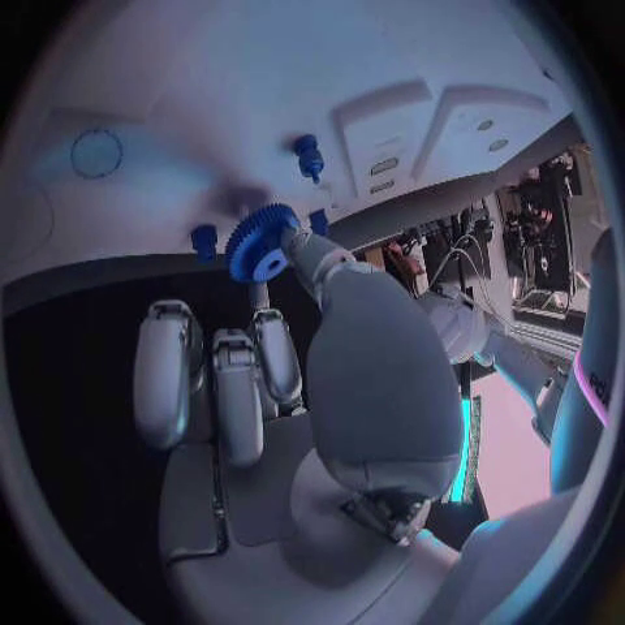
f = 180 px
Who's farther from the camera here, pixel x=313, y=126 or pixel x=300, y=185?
pixel x=300, y=185
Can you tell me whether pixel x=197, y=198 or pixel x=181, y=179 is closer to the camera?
pixel x=181, y=179
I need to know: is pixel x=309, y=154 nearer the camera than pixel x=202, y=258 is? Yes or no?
yes
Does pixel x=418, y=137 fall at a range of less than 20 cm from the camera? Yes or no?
yes
